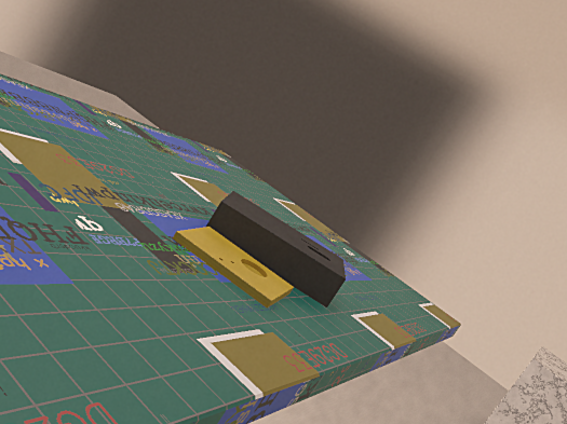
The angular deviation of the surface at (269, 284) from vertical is 90°.
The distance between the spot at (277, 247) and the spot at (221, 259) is 4.1 inches.
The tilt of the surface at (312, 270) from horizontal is 90°.
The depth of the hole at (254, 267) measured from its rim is 0.2 inches.
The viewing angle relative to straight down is 80°.
